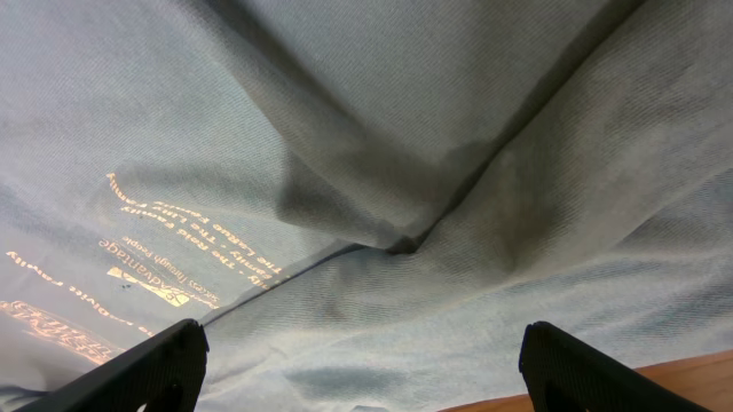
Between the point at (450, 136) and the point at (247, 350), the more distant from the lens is the point at (247, 350).
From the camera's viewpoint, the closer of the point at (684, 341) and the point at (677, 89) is the point at (677, 89).
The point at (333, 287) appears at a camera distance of 14.9cm.
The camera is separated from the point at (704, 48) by 8.0cm.
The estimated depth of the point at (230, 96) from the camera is 11.7cm.
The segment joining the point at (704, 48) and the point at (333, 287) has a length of 12.9cm.
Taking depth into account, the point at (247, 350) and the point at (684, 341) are 19.7cm apart.
